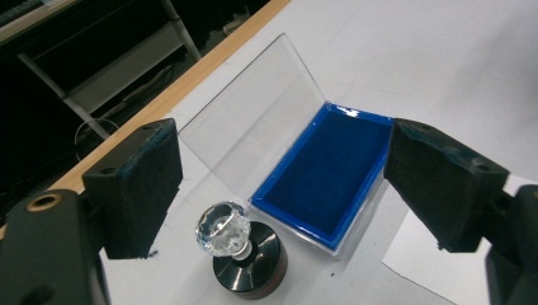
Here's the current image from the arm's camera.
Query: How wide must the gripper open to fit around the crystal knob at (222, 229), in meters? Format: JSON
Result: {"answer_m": 0.032}
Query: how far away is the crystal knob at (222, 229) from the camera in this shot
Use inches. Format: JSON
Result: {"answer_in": 6.4}
